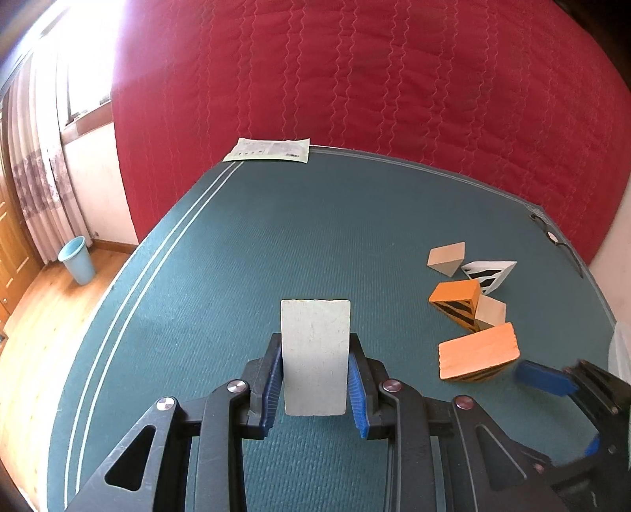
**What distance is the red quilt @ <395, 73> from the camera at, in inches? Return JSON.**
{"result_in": 13.1}

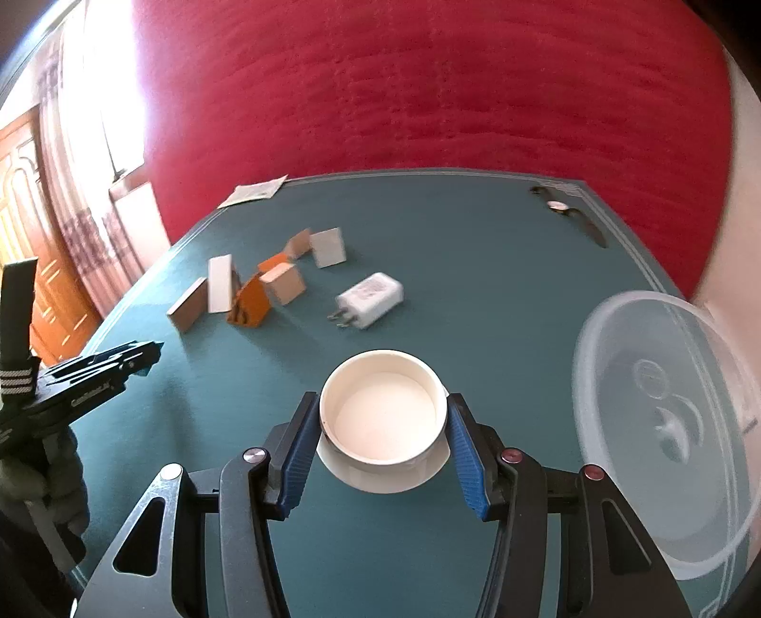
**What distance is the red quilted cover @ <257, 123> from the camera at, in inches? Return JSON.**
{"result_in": 20.5}

